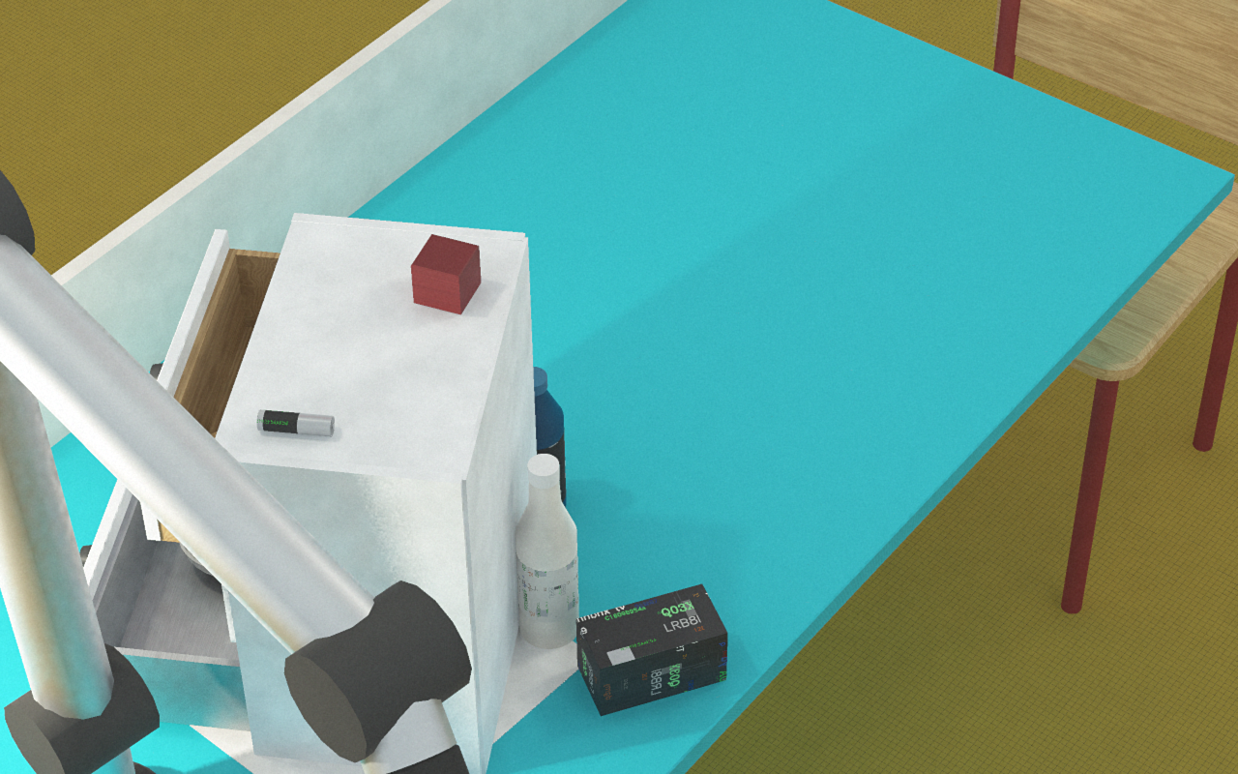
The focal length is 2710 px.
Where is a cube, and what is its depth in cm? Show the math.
Location: (446, 274)
Edges: (437, 308), (454, 240)
Size in pixels = √((454 − 437)² + (308 − 240)²) = 70 px
True size ≈ 6.3 cm
Distance from the camera = focal length × true size / size in pixels = 2710 × 6.3 / 70 = 243.9 cm
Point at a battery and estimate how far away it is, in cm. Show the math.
Location: (295, 423)
Edges: (257, 419), (334, 426)
Size in pixels = √((334 − 257)² + (426 − 419)²) = 77 px
True size ≈ 6.7 cm
Distance from the camera = focal length × true size / size in pixels = 2710 × 6.7 / 77 = 235.8 cm
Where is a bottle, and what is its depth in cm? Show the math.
Location: (546, 560)
Edges: (515, 552), (576, 550)
Size in pixels = √((576 − 515)² + (552 − 550)²) = 61 px
True size ≈ 5.9 cm
Distance from the camera = focal length × true size / size in pixels = 2710 × 5.9 / 61 = 262.1 cm
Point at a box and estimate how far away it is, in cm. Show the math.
Location: (652, 649)
Edges: (579, 670), (724, 628)
Size in pixels = √((724 − 579)² + (670 − 628)²) = 151 px
True size ≈ 14.8 cm
Distance from the camera = focal length × true size / size in pixels = 2710 × 14.8 / 151 = 265.6 cm
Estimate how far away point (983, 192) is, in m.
3.21
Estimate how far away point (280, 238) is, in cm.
309.2
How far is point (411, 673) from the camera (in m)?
1.96
